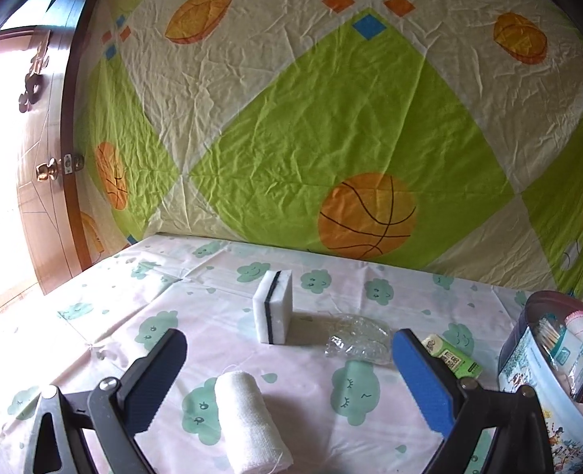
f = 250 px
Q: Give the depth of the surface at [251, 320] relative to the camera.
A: Estimated at 25.9 cm.
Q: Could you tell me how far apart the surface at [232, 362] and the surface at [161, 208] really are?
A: I'd say 37.2 cm.
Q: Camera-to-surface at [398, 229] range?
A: The depth is 34.9 cm.
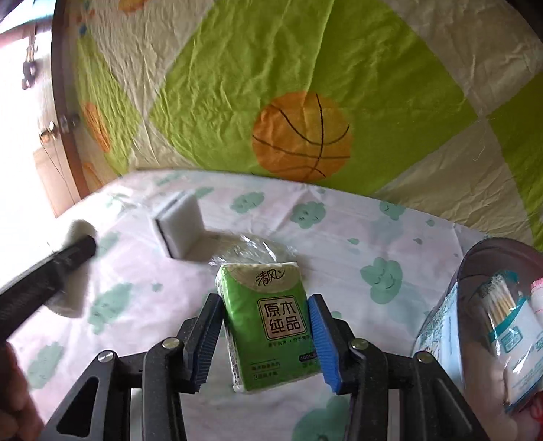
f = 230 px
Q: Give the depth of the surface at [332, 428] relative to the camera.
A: Estimated at 9.1 cm.
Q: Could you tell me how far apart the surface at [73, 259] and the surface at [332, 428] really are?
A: I'd say 20.3 cm.
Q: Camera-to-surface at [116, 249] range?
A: The depth is 24.6 cm.
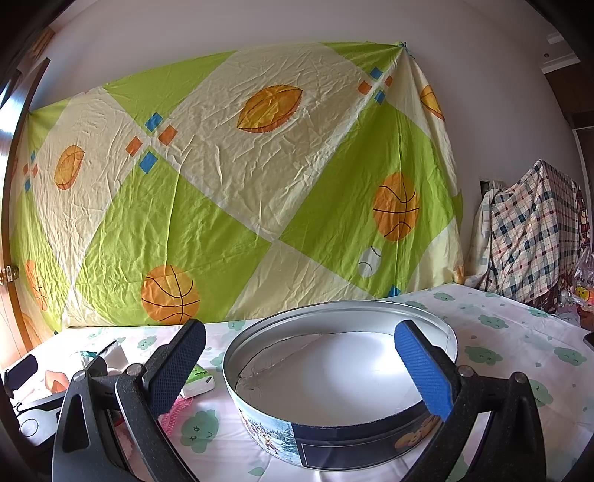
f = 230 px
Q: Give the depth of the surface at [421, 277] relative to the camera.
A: Estimated at 53.7 cm.
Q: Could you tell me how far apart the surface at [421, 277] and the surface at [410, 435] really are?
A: I'd say 48.2 cm.
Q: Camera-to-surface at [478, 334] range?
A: The depth is 27.6 cm.
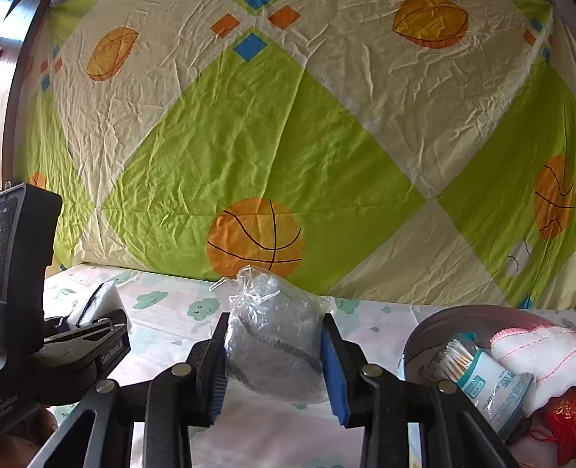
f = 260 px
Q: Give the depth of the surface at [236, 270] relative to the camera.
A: Estimated at 40.0 cm.
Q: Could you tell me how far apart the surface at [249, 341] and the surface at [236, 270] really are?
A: I'd say 31.2 cm.
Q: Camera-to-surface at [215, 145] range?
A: The depth is 34.2 cm.
